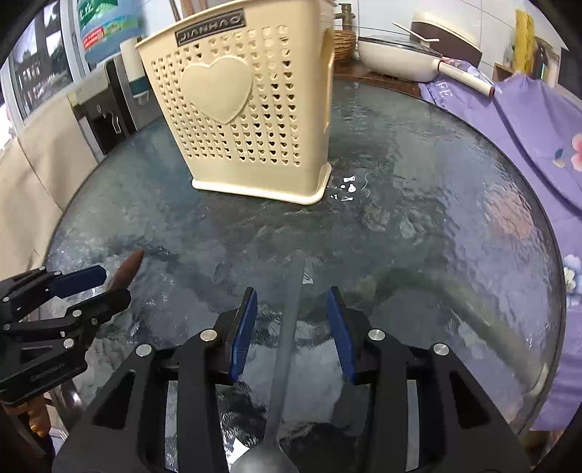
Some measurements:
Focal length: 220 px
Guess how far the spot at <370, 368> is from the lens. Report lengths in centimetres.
6.4 cm
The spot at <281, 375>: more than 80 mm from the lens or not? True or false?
True
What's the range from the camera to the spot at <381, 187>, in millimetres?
194 mm
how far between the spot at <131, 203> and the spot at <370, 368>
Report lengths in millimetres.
279 mm
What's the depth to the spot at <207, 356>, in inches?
2.6 in
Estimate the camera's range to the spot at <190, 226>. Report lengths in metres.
0.181 m
